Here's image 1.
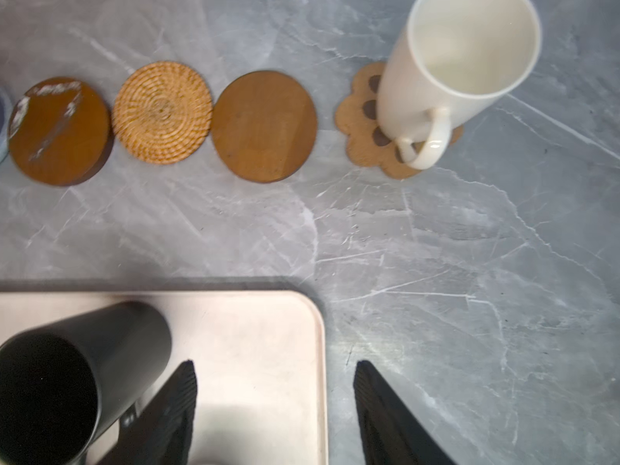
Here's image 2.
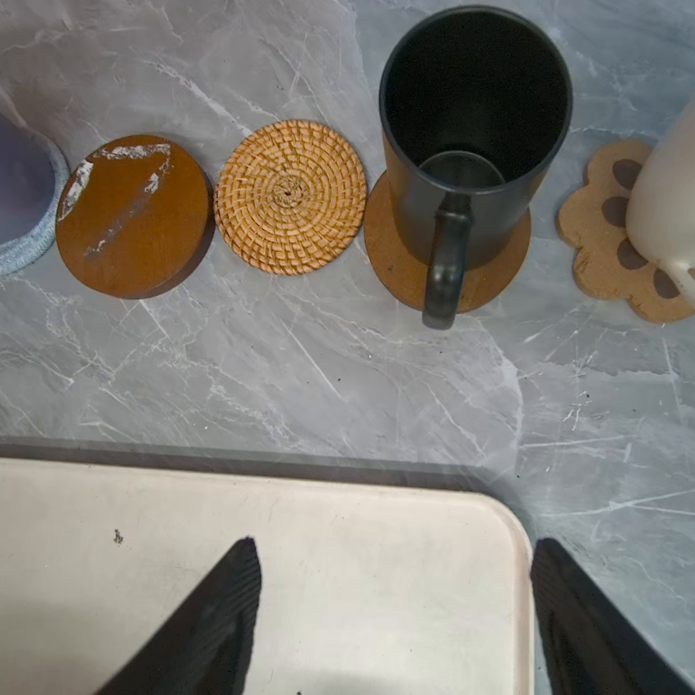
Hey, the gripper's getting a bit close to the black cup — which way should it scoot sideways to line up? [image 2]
right
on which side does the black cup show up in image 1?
left
